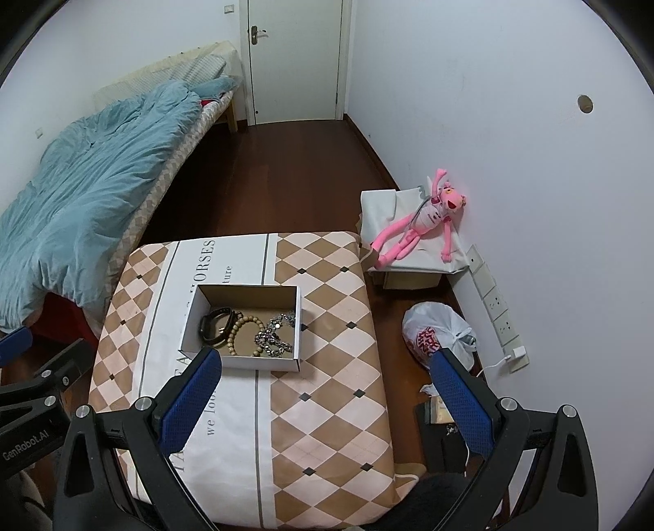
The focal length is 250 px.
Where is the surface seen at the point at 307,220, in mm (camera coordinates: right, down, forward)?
(-91, -287, 1247)

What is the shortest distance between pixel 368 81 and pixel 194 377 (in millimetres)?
1956

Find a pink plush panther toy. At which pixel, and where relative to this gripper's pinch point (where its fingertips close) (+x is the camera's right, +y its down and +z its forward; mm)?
(421, 220), offset (348, -244, 725)

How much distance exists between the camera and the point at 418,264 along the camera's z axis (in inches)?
32.73

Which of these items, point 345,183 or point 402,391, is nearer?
point 402,391

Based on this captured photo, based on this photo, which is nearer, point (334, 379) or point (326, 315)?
point (334, 379)

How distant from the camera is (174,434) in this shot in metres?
0.061

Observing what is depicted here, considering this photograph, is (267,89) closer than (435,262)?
No

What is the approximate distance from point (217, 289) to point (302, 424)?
0.253m

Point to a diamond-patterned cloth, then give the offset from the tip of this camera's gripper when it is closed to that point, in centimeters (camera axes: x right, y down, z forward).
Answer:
(327,367), offset (0.2, 10.5, 25.2)

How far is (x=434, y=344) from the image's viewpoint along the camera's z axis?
67.2 cm

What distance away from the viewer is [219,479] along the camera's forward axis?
0.260 m

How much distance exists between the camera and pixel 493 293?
665 millimetres

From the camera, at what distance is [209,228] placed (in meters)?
1.194

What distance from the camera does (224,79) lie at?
1.385 meters

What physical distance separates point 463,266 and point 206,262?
798 millimetres

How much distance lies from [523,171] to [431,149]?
0.497 m

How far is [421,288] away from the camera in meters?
0.917

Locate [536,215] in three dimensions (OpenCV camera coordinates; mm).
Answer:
(533, -159, 455)
